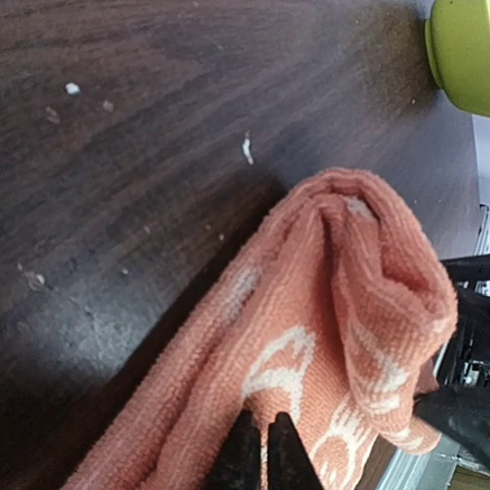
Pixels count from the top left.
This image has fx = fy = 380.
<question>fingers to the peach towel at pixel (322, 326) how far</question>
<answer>Roughly 32 mm.</answer>
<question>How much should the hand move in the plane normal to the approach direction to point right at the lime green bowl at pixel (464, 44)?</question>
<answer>Right by 127 mm and up by 115 mm.</answer>
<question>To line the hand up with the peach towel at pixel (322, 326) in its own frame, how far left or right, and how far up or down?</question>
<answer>Right by 15 mm and up by 24 mm.</answer>
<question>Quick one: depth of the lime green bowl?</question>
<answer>Roughly 195 mm.</answer>
